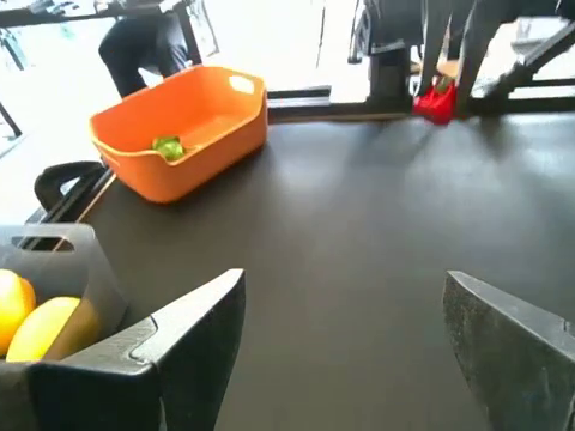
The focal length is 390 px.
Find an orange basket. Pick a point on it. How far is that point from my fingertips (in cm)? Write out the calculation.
Where the fingertips would meet: pixel (348, 287), depth ≈ 11.0 cm
Orange basket: pixel (181, 129), depth ≈ 53.7 cm
Ahead = object depth - fingertip depth = 53.7 - 11.0 = 42.7 cm
Right of the fingertips ≈ -19.2 cm
Down from the fingertips ≈ -14.4 cm
Straight-line distance = sqrt(ahead^2 + right^2 + down^2) = sqrt(42.7^2 + (-19.2)^2 + (-14.4)^2) = 49.0 cm
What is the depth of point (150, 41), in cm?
196.9
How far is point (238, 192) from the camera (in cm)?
44.1
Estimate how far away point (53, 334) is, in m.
0.268
